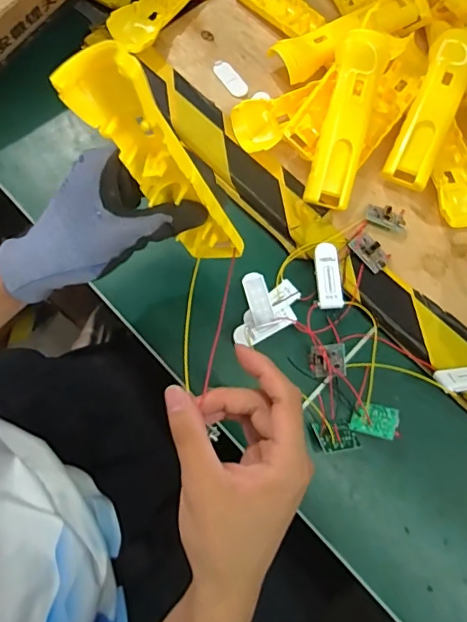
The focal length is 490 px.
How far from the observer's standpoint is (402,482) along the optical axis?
42.9 centimetres

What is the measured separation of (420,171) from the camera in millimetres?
444

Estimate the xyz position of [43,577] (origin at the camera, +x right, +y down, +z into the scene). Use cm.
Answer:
(-15.2, 20.6, 42.1)

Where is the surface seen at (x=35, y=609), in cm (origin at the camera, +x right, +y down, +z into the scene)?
(-15.6, 22.7, 41.8)

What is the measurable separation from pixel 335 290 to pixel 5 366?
37.5 centimetres

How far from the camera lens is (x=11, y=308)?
0.356 metres

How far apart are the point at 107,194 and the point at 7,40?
0.906 feet

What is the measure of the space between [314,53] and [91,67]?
0.973 ft

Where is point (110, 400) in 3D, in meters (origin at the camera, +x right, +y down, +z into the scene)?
(-0.133, 0.089, 0.540)

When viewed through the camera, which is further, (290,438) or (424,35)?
(424,35)

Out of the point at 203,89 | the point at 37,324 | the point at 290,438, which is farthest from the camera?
the point at 37,324

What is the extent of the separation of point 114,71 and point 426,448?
378 mm

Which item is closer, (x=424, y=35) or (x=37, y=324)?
(x=424, y=35)

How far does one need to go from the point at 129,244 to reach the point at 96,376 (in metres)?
0.278

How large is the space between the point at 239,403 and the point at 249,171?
0.248 metres

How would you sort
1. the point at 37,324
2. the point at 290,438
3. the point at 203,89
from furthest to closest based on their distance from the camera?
1. the point at 37,324
2. the point at 203,89
3. the point at 290,438

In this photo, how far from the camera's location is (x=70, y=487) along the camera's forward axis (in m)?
0.468

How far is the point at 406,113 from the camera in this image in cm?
45.9

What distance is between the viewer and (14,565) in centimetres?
41.2

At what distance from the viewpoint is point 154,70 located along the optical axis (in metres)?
0.485

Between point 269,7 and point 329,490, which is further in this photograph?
point 269,7

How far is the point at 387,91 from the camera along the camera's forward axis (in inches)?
18.55

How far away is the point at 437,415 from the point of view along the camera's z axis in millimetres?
440
